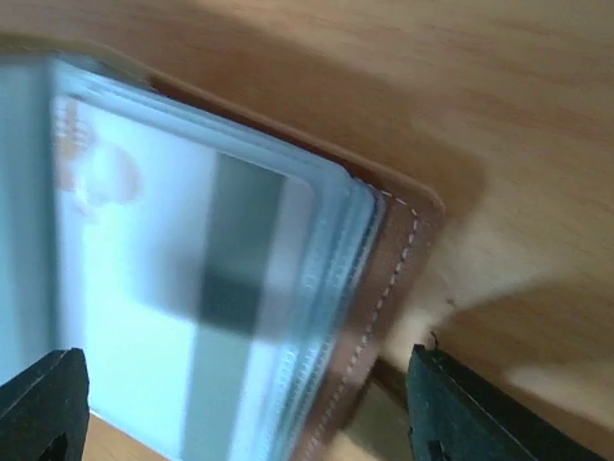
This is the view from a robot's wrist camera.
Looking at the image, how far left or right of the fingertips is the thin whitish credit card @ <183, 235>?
Best guess: 1.4 cm to the left.
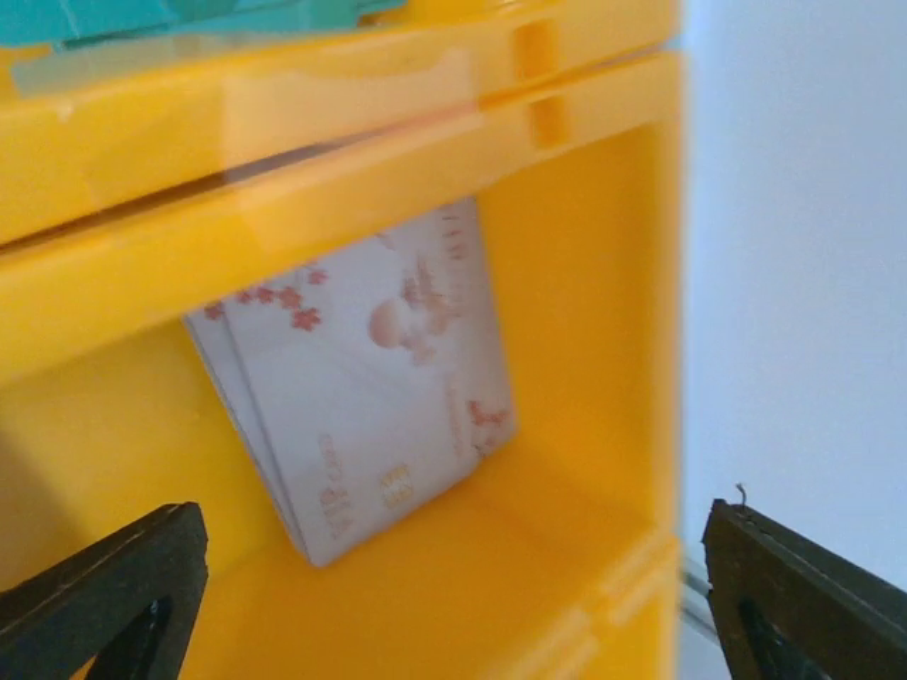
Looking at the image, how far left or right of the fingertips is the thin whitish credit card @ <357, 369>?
Best guess: 2.2 cm to the left.
